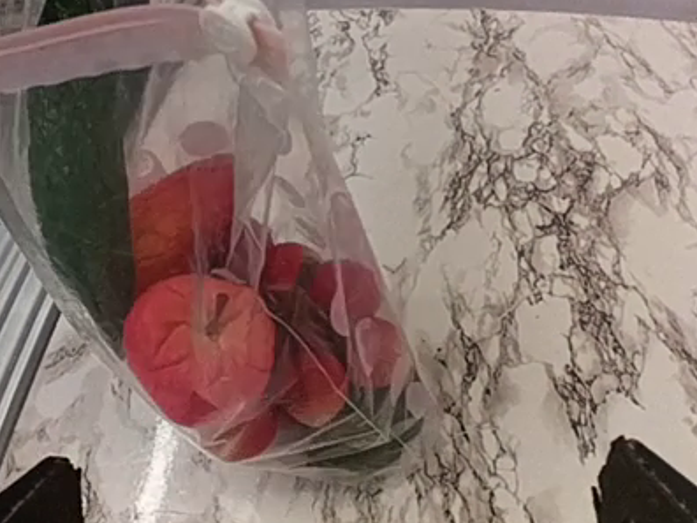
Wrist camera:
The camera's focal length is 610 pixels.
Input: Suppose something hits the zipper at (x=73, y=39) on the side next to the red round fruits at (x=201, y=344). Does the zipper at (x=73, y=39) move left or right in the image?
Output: left
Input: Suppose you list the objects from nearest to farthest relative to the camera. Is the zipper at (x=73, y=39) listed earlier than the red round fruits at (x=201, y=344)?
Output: yes
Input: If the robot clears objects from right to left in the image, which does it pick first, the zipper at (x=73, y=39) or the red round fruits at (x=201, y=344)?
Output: the red round fruits
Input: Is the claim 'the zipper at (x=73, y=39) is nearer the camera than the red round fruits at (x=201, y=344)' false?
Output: no
